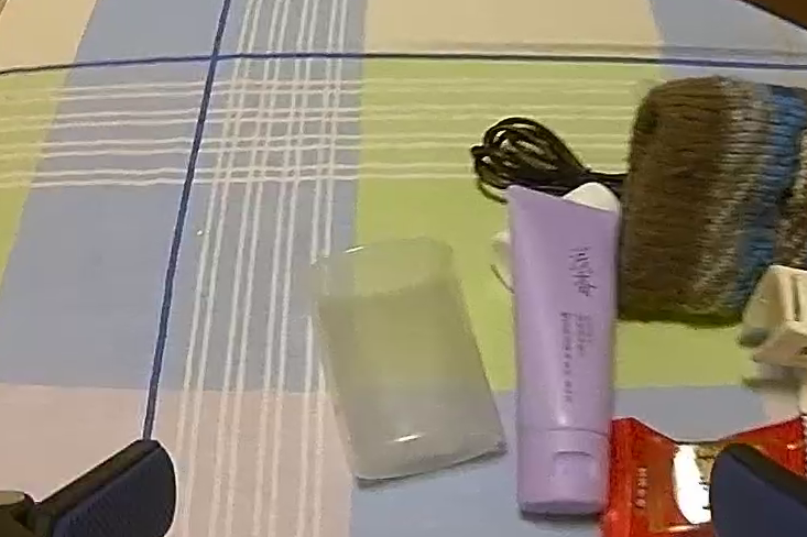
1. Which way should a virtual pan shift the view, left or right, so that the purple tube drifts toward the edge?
left
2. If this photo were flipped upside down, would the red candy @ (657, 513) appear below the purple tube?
no
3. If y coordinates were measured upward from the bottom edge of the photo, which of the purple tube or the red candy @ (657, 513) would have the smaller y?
the red candy
